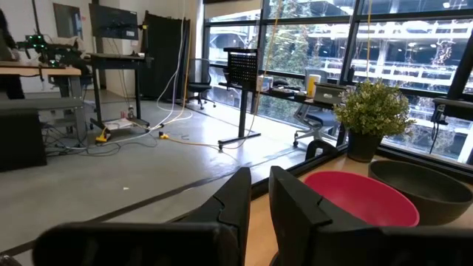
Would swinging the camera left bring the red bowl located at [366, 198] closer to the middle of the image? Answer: no
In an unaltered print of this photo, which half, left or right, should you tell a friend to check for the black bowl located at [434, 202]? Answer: right
